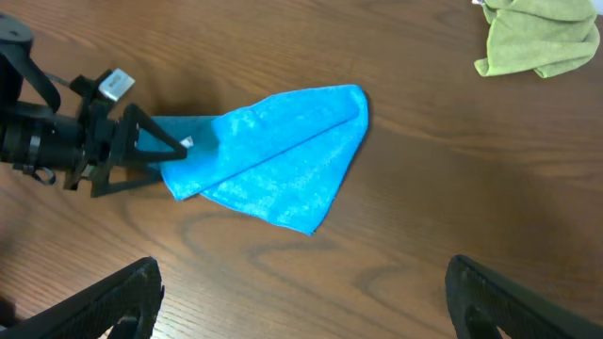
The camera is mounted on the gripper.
The blue cloth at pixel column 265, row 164 lies at roughly 41.8 cm from the camera.
The left-right offset of the blue cloth with respect to the end effector is 4.8 cm to the left.
